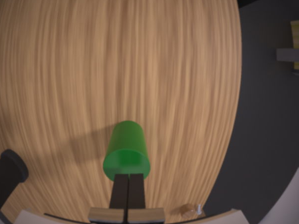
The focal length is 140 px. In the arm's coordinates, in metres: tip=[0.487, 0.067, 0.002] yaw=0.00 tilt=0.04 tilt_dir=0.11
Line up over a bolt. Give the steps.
Bolt: pixel (198, 211)
Spot straight below the gripper: (129, 169)
Error right in the image ≈ 0.164 m
Error up in the image ≈ -0.241 m
Image right, in the arm's axes = (cos(yaw), sin(yaw)) = (cos(0.00), sin(0.00)) = (1.000, 0.000)
Image up, in the arm's axes = (-sin(yaw), cos(yaw)) = (0.000, 1.000)
Move = error right × image right + error up × image up = 0.164 × (1.000, 0.000) + (-0.241) × (0.000, 1.000) = (0.164, -0.241) m
Target = tip + move = (0.487, 0.067) + (0.164, -0.241) = (0.651, -0.174) m
Length of the move = √(0.164² + (-0.241)²) = 0.292 m
Lined up to begin with (within 0.02 m)? 0.292 ≥ 0.02, so no
